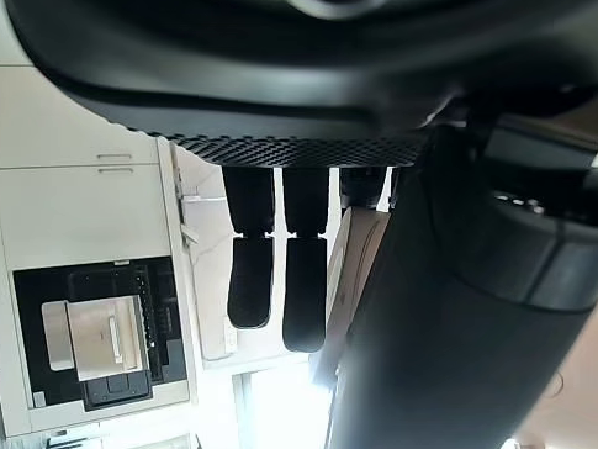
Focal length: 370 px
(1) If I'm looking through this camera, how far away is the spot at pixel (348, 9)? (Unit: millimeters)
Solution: In camera coordinates, the spot at pixel (348, 9) has a depth of 48 millimeters.
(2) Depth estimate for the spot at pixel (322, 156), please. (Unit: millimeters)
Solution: The estimated depth of the spot at pixel (322, 156) from the camera is 90 millimeters.
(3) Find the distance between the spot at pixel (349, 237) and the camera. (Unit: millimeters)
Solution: The spot at pixel (349, 237) lies at roughly 142 millimeters from the camera.
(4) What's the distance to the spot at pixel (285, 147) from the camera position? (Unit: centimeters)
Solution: From the viewpoint of this photo, the spot at pixel (285, 147) is 8.5 centimeters away.
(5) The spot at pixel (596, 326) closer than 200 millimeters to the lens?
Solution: Yes.
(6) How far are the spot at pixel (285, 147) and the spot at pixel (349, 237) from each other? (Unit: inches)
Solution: Measured point to point, the spot at pixel (285, 147) and the spot at pixel (349, 237) are 2.6 inches apart.
